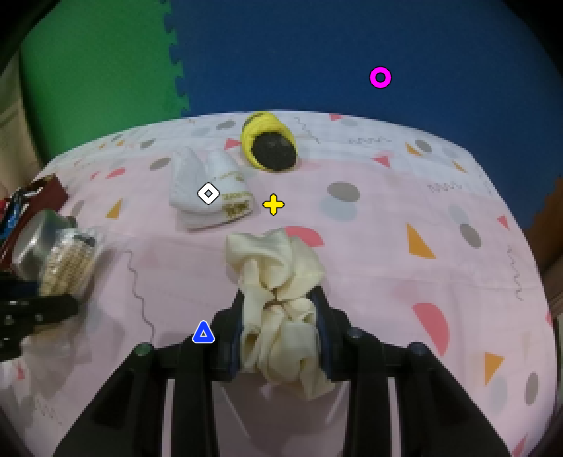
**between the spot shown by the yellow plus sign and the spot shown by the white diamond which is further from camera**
I'd go with the spot shown by the yellow plus sign.

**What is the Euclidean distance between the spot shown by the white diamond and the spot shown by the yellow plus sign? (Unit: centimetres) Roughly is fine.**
6 cm

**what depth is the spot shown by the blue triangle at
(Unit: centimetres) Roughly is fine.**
I'd say 8 cm.

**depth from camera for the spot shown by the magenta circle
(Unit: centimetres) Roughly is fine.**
It's roughly 25 cm from the lens.

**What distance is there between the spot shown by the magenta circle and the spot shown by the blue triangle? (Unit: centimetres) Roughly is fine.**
I'd say 39 cm.

